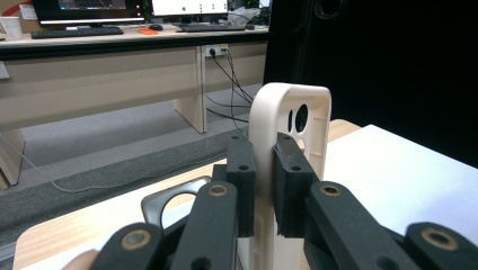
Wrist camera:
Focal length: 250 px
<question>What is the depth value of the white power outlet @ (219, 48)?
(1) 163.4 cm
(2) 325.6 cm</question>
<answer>1</answer>
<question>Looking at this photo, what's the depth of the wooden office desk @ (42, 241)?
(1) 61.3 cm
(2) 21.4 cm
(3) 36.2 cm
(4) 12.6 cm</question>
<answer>3</answer>
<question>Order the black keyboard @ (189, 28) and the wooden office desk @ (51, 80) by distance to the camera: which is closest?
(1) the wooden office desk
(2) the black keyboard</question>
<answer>1</answer>
